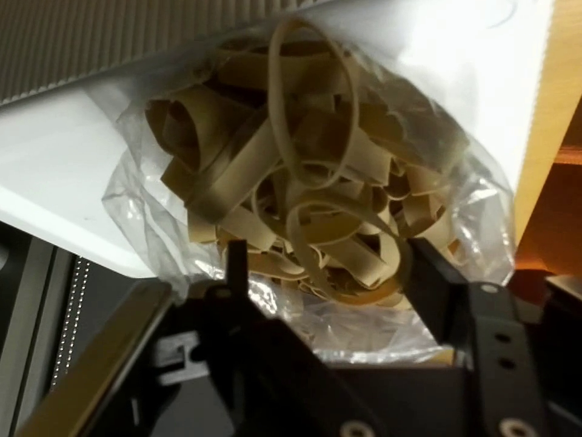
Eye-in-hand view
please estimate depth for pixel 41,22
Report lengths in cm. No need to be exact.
22 cm
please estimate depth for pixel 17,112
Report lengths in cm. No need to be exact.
21 cm
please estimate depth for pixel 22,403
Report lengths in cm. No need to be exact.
38 cm
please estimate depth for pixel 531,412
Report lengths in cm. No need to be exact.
8 cm
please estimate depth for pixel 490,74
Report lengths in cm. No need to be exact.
19 cm
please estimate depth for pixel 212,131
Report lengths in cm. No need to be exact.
17 cm
